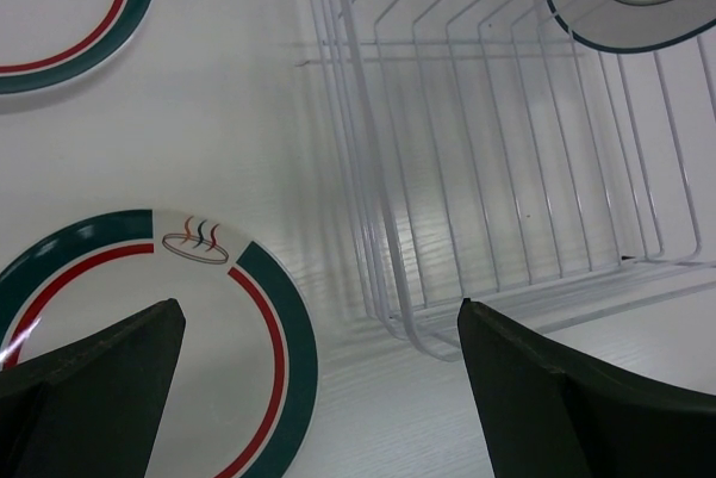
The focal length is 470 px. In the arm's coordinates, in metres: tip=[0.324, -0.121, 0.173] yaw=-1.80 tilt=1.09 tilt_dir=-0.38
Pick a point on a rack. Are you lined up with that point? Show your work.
Rack: pixel (527, 169)
Going straight down, the gripper lands at: (255, 328)
Error right in the image ≈ 0.220 m
Error up in the image ≈ 0.131 m
Image right, in the arm's axes = (cos(yaw), sin(yaw)) = (cos(-1.80), sin(-1.80)) = (-0.227, -0.974)
Image up, in the arm's axes = (-sin(yaw), cos(yaw)) = (0.974, -0.227)
Move = error right × image right + error up × image up = 0.220 × (-0.227, -0.974) + 0.131 × (0.974, -0.227) = (0.078, -0.244) m
Target = tip + move = (0.324, -0.121) + (0.078, -0.244) = (0.402, -0.365) m
Length of the move = √(0.078² + (-0.244)²) = 0.256 m
Lined up (within 0.02 m)? 0.256 ≥ 0.02, so no
